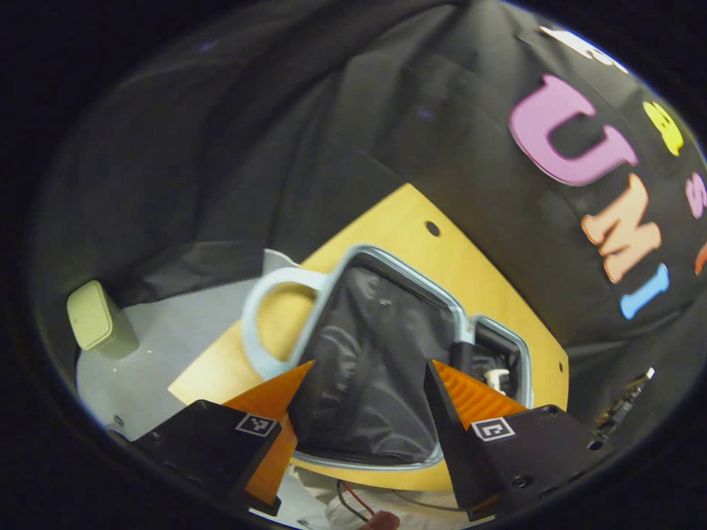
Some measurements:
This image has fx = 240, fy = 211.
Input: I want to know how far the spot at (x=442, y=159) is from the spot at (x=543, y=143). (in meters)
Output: 0.284 m
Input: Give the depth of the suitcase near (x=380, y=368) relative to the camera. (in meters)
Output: 0.240 m
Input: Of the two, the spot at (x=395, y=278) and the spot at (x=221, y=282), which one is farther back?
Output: the spot at (x=221, y=282)
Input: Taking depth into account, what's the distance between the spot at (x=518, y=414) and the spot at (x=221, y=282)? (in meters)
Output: 0.953 m
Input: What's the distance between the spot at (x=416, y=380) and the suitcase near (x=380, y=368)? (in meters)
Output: 0.050 m
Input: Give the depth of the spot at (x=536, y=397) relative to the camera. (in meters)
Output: 0.392 m
